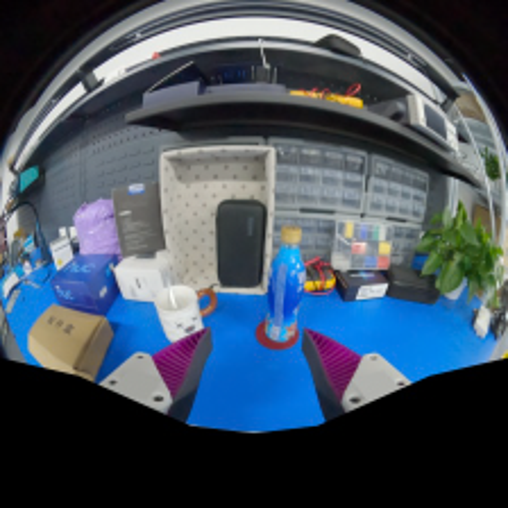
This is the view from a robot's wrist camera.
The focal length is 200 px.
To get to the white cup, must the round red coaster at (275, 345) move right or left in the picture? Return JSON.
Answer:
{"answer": "left"}
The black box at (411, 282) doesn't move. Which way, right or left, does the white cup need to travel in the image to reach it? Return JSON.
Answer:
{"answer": "right"}
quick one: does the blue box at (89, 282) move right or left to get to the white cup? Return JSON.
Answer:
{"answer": "right"}
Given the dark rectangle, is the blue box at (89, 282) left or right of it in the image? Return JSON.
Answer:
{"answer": "left"}
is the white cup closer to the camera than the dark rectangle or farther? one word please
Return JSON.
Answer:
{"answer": "closer"}
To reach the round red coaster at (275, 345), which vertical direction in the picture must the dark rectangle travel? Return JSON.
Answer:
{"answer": "down"}
